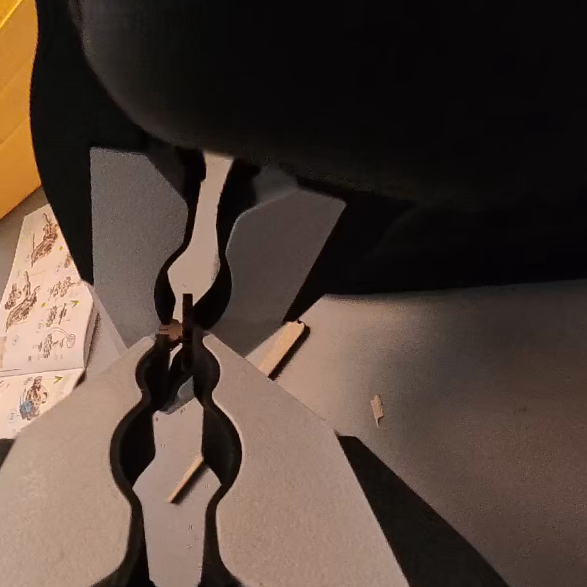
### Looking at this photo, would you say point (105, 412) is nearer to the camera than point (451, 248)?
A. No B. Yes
B. Yes

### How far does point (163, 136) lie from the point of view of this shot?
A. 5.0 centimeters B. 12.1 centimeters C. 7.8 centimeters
A. 5.0 centimeters

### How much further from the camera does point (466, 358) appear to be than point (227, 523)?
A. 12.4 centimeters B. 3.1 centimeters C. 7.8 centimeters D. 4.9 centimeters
A. 12.4 centimeters

